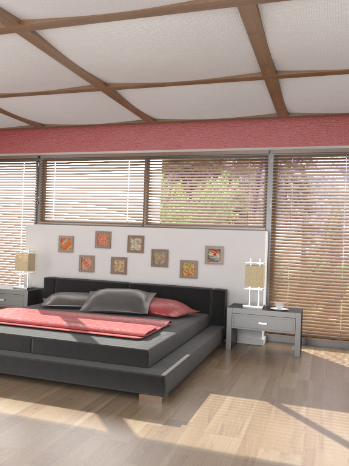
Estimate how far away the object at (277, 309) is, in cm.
530.7
